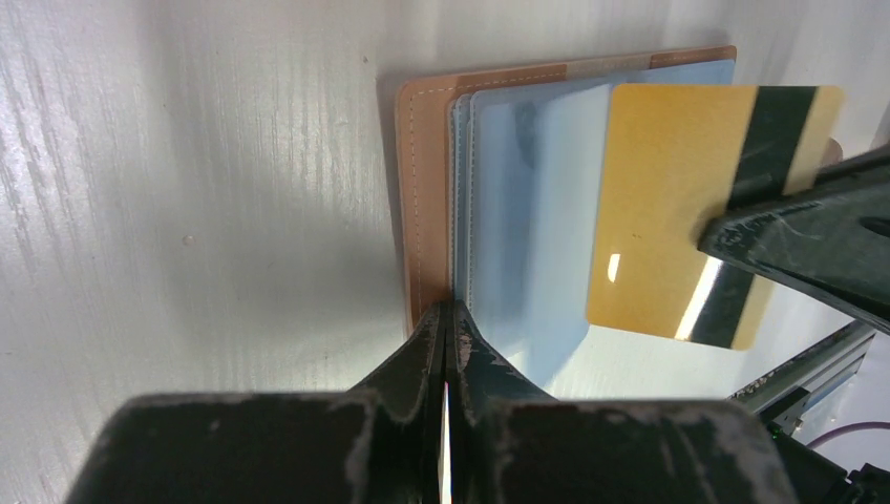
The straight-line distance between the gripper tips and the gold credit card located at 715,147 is 3.6 in.
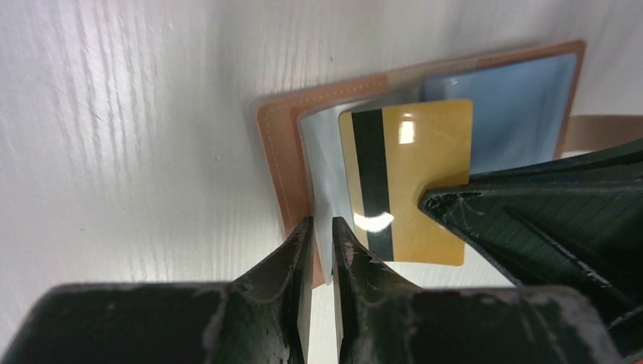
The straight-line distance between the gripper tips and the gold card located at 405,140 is 2.1 in.
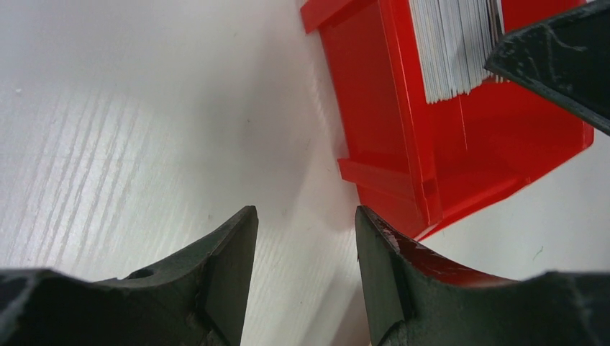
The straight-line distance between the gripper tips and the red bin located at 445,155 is 5.2 in.
